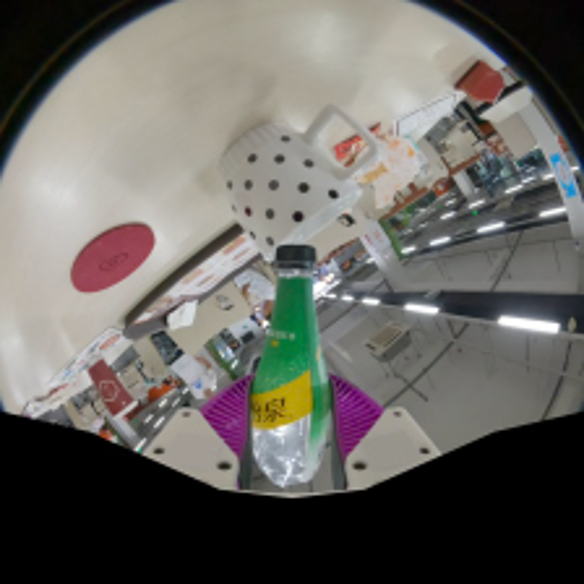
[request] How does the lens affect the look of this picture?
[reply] It gives a wide, curved fisheye view with dark areas around the edges.
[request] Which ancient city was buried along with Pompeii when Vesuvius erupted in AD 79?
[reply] Herculaneum was also buried in that eruption.
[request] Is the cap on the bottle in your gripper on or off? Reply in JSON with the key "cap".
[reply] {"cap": "on"}
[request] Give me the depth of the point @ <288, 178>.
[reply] 122 mm.
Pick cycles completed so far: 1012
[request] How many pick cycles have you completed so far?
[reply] I have completed 1012 pick cycles so far.
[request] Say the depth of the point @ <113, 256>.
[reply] 141 mm or so.
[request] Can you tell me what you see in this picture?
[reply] My gripper with purple ribbed fingers is holding a green bottle with a yellow label, with a white mug with black dots, a flat dark red disc and a brightly lit room beyond.
